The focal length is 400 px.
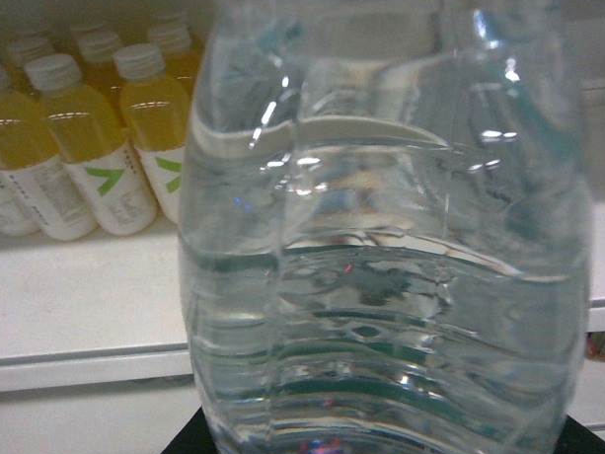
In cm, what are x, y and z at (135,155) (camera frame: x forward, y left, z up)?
(40.6, 16.9, 7.3)

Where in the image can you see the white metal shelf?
[80,289]

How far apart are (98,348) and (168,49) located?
0.924 feet

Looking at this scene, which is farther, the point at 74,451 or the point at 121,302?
the point at 74,451

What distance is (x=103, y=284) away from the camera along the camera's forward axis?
0.412 meters

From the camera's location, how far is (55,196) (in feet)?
1.347

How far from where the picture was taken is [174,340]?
344 mm

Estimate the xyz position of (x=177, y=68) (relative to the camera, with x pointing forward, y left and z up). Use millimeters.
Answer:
(377, 118, 150)

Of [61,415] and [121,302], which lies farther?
[61,415]

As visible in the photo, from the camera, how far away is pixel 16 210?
0.442 meters

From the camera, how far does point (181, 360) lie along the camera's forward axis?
346 mm

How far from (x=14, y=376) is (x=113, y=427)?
30.7cm

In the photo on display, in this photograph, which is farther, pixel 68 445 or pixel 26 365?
pixel 68 445

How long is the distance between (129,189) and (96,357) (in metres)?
0.167

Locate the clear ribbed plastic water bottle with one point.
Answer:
(387, 260)

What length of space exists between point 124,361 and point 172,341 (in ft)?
0.150

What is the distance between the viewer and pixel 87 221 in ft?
1.461

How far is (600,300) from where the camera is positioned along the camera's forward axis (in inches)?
11.53

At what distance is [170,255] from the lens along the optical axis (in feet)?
1.424
